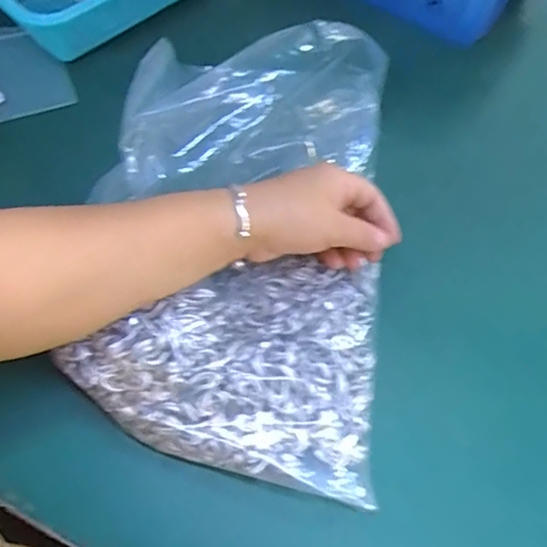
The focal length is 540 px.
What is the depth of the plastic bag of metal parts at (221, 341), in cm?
37.5
